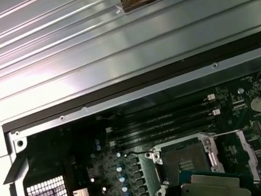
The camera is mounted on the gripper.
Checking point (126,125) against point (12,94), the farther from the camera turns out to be point (12,94).
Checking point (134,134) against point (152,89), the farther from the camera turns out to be point (134,134).
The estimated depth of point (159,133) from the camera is 0.341 meters.
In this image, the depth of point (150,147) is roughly 0.343 meters.
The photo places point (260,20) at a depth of 0.333 meters.
